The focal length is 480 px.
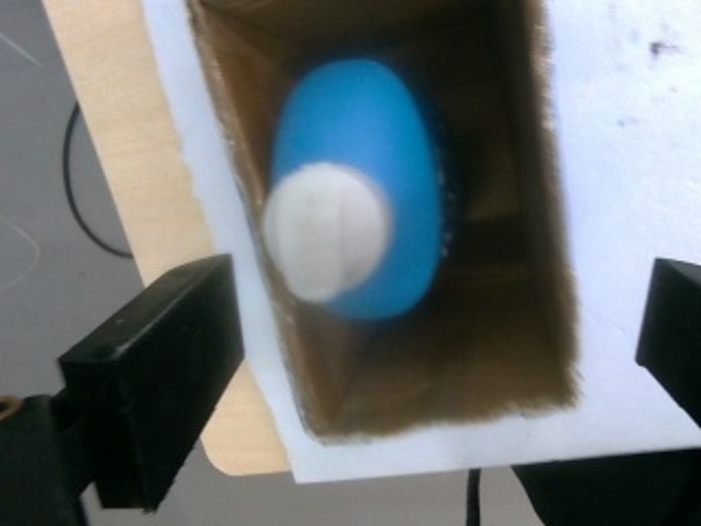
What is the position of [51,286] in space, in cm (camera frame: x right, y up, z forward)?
(-74.3, -5.8, 125.4)

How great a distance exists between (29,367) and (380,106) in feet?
4.975

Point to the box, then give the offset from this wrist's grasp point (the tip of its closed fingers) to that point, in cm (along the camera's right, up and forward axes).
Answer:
[520, 318], offset (6.1, -1.9, 10.8)

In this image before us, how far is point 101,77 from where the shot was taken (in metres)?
0.363

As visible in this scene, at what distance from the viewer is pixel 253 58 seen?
169 millimetres

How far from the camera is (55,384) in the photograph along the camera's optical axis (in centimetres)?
133.6

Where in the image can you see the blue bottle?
(371, 154)

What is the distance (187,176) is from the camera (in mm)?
361

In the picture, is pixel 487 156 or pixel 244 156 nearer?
pixel 244 156

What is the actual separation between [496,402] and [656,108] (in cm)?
21.1

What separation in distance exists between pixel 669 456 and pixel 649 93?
0.341 m

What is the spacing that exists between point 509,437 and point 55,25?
1.450ft

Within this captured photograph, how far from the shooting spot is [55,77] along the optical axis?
110.9cm

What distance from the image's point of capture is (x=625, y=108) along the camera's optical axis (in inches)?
10.26

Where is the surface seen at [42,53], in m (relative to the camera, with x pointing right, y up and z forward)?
(-0.672, 0.460, 1.104)

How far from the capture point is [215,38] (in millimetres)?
148

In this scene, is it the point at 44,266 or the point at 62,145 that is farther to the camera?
the point at 44,266

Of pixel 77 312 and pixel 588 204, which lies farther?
pixel 77 312

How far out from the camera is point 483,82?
27.6 cm

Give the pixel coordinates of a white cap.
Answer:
[325, 231]
